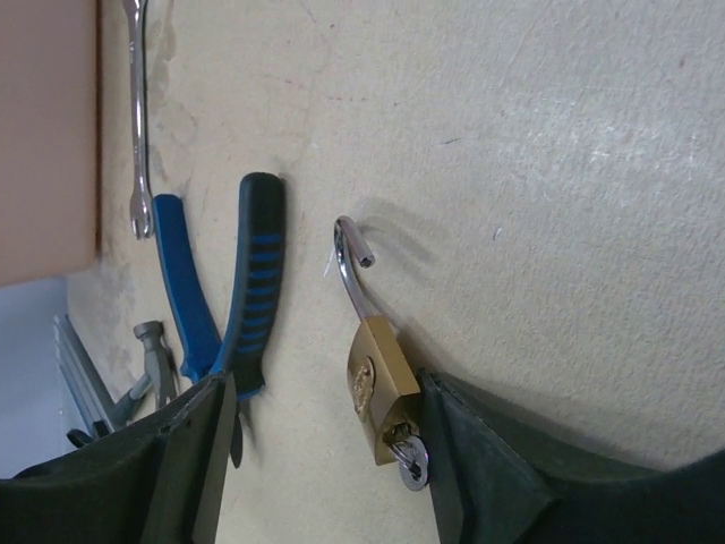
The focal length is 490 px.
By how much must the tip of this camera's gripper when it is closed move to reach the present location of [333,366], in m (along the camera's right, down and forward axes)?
(-0.001, 0.009, 0.046)

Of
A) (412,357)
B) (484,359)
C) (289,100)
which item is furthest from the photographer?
(289,100)

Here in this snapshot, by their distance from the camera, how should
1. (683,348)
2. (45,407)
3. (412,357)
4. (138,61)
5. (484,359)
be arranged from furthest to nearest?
(45,407)
(138,61)
(412,357)
(484,359)
(683,348)

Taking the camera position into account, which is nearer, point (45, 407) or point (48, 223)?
point (48, 223)

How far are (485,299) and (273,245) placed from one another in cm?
9.6

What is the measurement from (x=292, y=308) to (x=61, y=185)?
0.28 m

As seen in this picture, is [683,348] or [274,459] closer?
[683,348]

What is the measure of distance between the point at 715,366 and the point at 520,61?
0.262 feet

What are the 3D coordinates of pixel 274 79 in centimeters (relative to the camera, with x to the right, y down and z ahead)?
(-3.6, -7.8, 19.9)

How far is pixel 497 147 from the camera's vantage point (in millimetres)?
130

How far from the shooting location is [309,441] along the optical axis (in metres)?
0.21

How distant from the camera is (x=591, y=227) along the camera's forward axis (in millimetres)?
115

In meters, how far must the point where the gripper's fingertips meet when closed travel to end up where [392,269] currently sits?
0.04

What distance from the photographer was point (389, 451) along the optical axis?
150 millimetres

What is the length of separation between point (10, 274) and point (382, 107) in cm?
36.8

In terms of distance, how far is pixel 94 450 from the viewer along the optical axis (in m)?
0.07

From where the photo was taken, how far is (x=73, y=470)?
6.1cm

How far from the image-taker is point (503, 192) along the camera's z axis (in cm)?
13.0

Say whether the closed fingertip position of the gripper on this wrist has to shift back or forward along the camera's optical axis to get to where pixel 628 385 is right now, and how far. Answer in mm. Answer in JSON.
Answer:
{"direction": "back", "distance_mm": 34}

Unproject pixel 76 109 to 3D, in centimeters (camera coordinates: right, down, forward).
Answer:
(-21.7, -12.3, 35.9)

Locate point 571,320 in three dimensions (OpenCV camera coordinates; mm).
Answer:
(50, 12, 121)

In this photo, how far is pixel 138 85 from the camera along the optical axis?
0.30 m

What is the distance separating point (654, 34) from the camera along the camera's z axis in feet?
0.33

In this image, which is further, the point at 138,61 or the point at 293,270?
the point at 138,61

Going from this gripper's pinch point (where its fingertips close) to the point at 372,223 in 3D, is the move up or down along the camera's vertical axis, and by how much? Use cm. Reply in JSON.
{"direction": "up", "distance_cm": 4.4}

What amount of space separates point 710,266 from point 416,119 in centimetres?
8.4

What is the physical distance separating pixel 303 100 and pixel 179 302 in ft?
0.45
